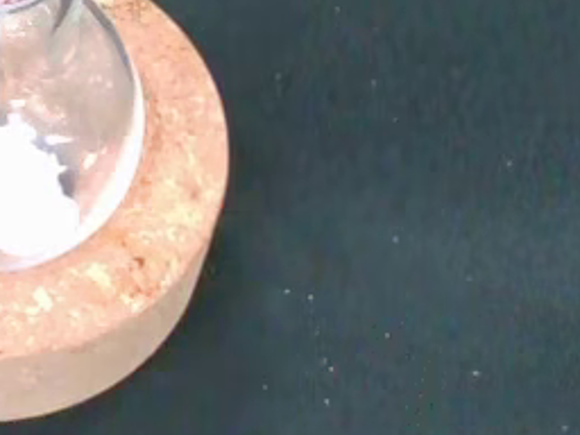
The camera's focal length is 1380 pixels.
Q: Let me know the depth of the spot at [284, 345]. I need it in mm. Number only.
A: 246
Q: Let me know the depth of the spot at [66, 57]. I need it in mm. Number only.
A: 203
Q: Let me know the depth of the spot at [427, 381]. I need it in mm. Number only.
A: 248
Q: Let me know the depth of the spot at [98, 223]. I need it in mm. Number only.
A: 215
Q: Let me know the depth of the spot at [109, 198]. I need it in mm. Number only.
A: 217
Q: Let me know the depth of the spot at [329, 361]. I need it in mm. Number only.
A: 247
